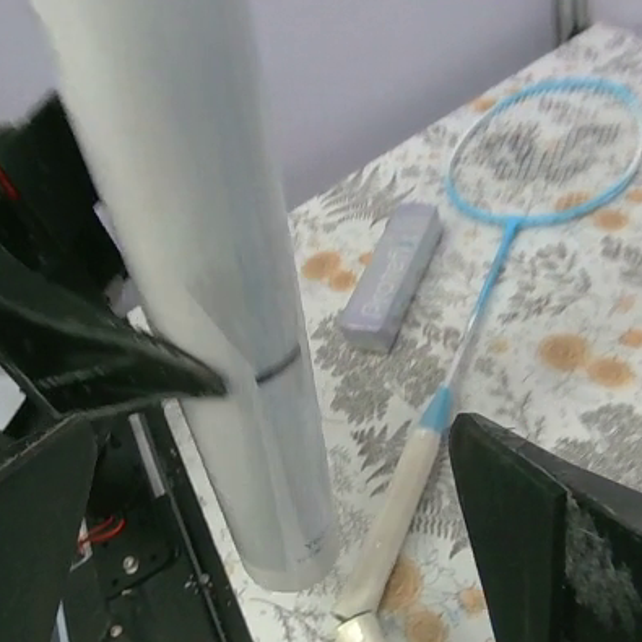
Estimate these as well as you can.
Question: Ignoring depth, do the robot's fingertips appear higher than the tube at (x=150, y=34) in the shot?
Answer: no

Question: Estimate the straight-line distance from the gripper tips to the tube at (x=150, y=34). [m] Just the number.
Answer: 0.111

